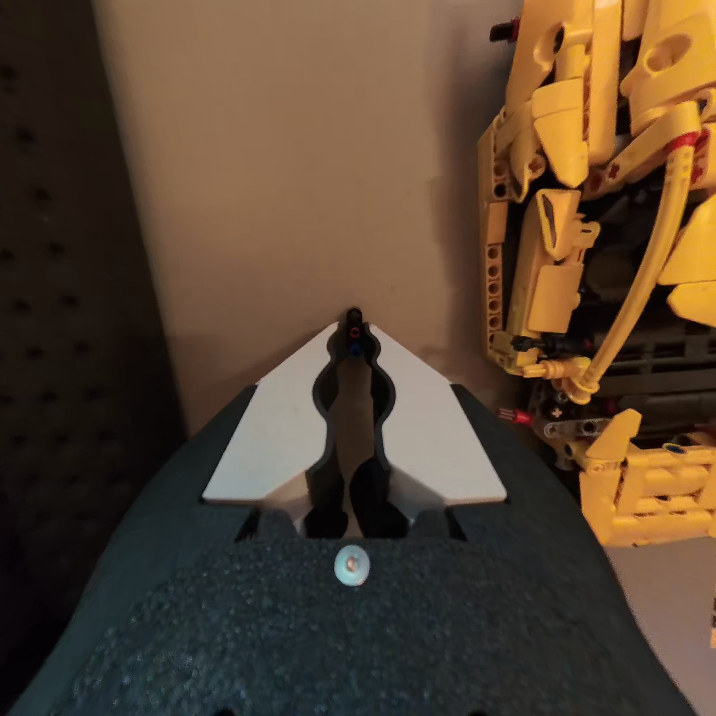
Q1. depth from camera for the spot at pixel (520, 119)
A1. about 10.2 centimeters

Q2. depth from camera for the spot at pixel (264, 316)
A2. about 15.4 centimeters

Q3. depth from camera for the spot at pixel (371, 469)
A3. about 16.7 centimeters

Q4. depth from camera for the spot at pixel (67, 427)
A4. about 14.6 centimeters

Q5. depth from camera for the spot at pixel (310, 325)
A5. about 15.5 centimeters

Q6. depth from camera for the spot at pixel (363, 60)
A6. about 13.2 centimeters

